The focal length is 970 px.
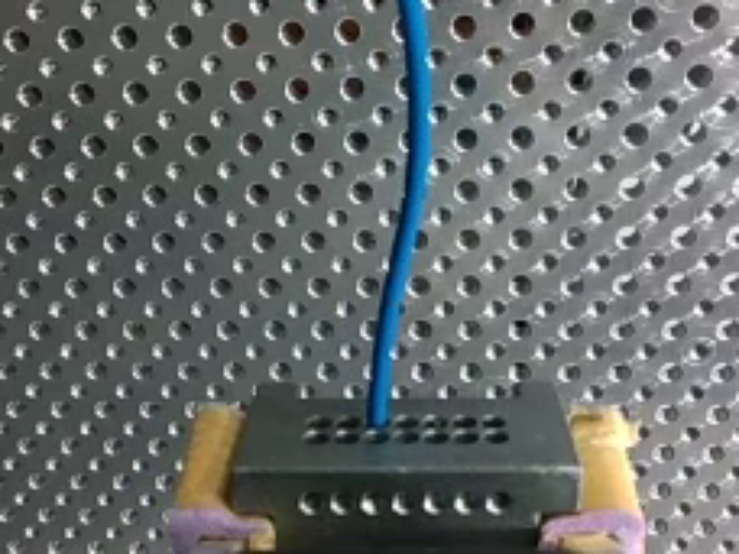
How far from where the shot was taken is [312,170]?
14.45 inches

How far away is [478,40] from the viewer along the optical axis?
13.33 inches

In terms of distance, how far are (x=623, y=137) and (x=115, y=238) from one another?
0.201 m

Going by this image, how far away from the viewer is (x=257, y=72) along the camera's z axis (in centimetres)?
35.3

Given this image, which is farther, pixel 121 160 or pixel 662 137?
pixel 121 160

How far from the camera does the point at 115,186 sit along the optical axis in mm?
380

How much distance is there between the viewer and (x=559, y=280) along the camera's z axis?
375 mm

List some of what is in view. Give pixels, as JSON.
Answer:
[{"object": "thin blue cable", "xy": [416, 179]}]

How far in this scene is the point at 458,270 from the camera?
1.241 feet

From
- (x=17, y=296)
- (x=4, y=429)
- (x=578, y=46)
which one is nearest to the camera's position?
(x=578, y=46)

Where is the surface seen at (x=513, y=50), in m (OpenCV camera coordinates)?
(0.050, -0.078, 0.338)

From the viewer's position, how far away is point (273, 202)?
0.375m

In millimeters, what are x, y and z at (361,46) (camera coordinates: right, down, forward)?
(-3, -80, 344)

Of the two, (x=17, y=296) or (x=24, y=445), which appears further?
(x=24, y=445)

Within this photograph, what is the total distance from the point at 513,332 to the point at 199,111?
0.489 ft

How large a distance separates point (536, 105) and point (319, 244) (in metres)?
0.100

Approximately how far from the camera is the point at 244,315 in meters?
0.400

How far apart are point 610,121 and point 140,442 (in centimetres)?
24.4
